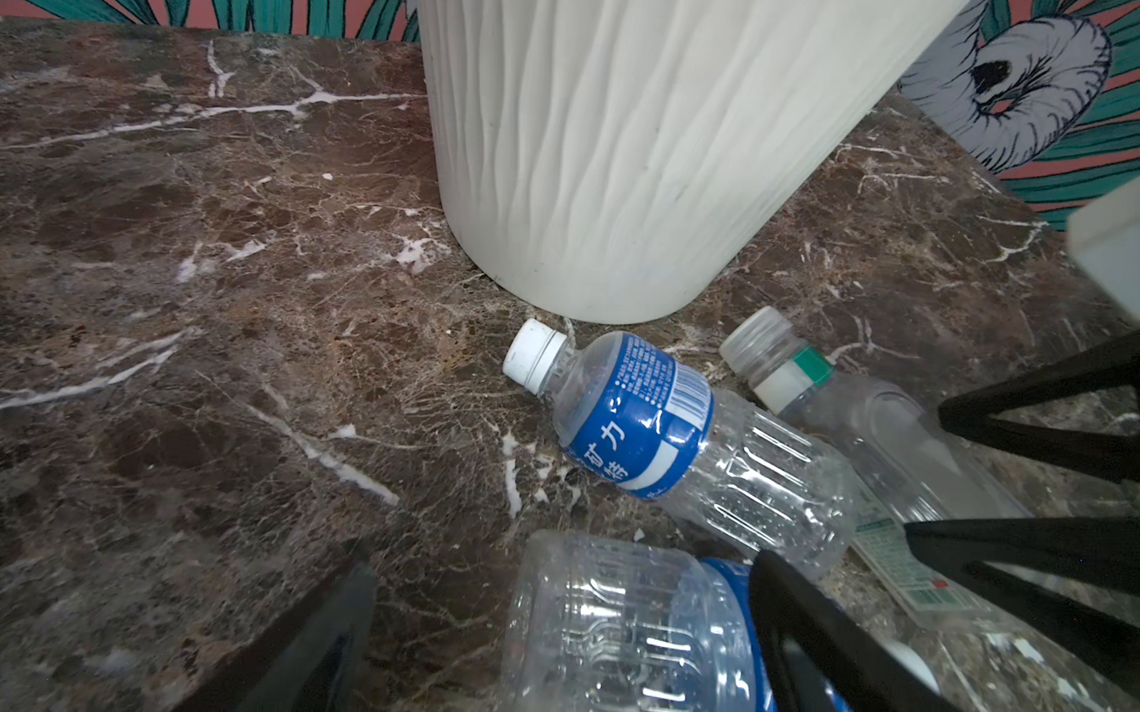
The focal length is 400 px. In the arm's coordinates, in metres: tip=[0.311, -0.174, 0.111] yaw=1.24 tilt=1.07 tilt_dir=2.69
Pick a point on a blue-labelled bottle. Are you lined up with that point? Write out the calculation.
Blue-labelled bottle: at (674, 438)
Going straight down, the gripper lands at: (506, 601)
Gap right in the image ~ 0.058 m
Gap up in the image ~ 0.050 m
Image right, in the arm's axes = (cos(yaw), sin(yaw)) = (cos(1.24), sin(1.24)) = (0.325, 0.946)
Image up, in the arm's axes = (-sin(yaw), cos(yaw)) = (-0.946, 0.325)
Move = gap right * image right + gap up * image up = 0.058 * (0.325, 0.946) + 0.050 * (-0.946, 0.325) = (-0.028, 0.071) m
Goal = tip + move = (0.311, -0.174) + (-0.028, 0.071) = (0.283, -0.103) m
Distance to move = sqrt((-0.028)**2 + 0.071**2) = 0.076 m
Lined up (within 0.02 m)? 0.076 >= 0.02, so no
